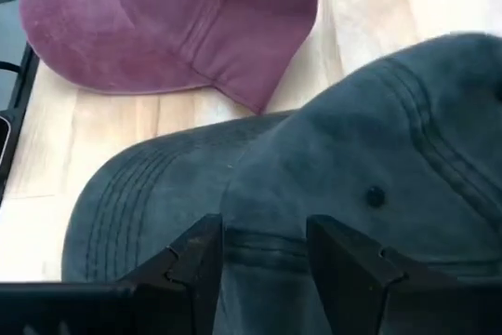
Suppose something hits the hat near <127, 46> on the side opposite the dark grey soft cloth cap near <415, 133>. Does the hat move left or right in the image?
Right.
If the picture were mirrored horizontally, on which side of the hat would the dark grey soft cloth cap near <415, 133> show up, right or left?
Left.
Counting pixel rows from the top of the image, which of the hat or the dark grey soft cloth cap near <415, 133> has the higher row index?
The dark grey soft cloth cap.
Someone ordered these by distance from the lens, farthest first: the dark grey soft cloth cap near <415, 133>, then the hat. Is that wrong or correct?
Wrong.
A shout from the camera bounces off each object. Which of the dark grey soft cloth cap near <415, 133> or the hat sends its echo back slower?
The hat.
